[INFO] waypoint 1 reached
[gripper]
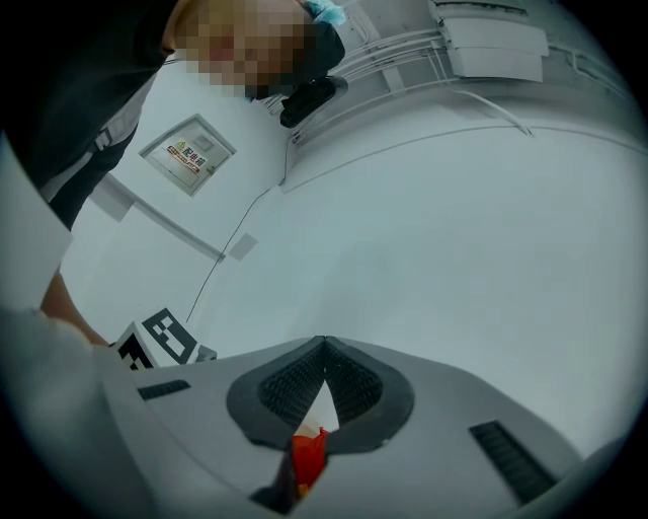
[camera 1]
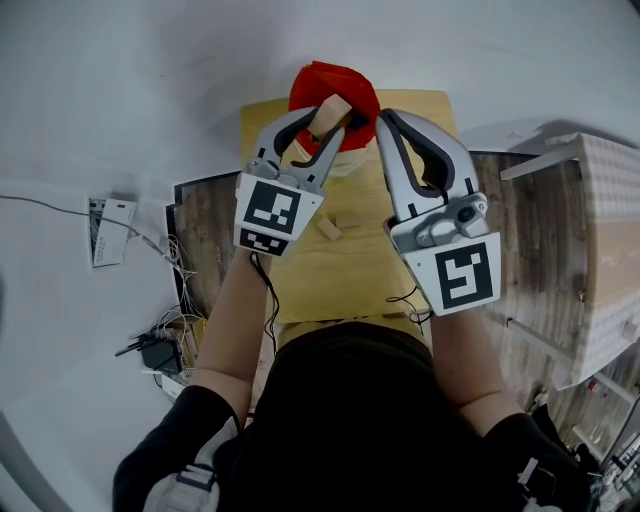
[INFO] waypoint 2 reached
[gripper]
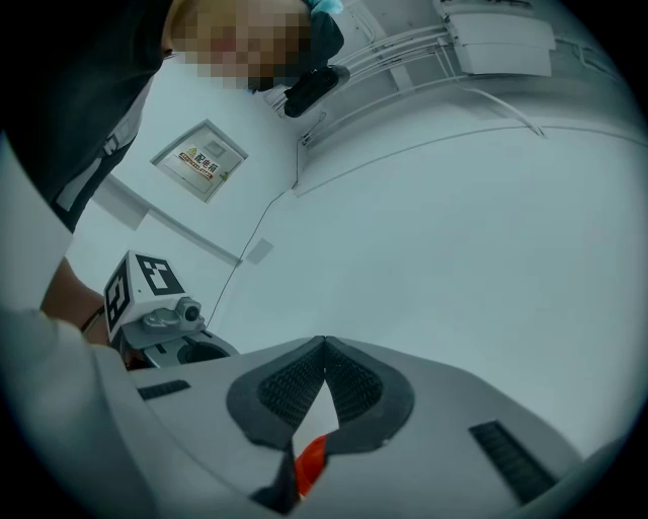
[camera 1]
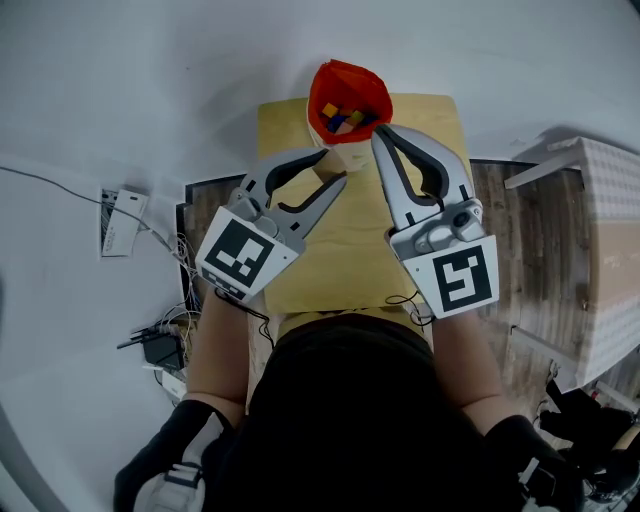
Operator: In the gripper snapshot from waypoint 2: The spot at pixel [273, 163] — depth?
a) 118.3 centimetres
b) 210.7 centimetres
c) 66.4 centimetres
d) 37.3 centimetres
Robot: a) 118.3 centimetres
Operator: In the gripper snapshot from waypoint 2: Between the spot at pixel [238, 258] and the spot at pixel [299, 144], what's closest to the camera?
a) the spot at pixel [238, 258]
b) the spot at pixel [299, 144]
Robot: a) the spot at pixel [238, 258]
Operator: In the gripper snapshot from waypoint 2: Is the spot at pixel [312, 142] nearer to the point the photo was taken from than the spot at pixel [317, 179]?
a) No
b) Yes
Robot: a) No
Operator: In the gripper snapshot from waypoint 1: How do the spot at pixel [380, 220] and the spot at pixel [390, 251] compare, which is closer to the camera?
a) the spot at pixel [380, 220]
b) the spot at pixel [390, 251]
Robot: b) the spot at pixel [390, 251]
